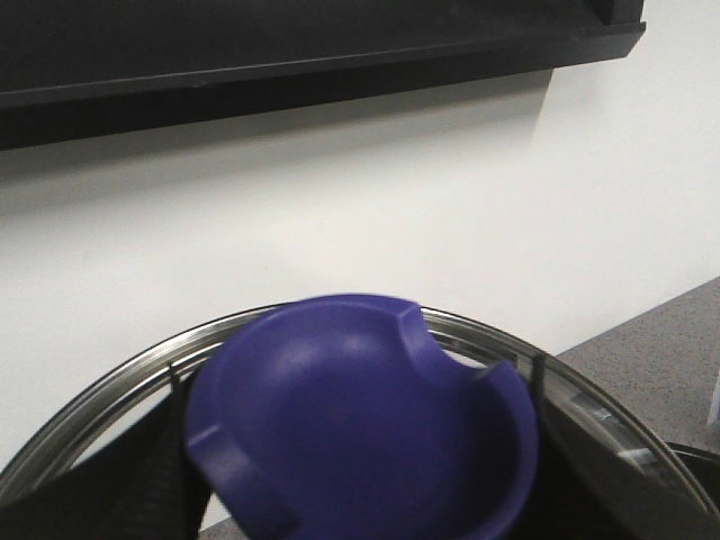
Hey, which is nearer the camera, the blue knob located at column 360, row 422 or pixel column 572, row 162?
The blue knob located at column 360, row 422

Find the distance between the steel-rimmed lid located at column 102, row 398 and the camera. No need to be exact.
16 cm

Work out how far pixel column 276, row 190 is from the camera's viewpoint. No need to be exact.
36 cm

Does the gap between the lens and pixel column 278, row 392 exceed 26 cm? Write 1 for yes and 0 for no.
0

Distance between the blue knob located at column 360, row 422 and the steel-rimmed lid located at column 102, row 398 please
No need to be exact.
9 cm

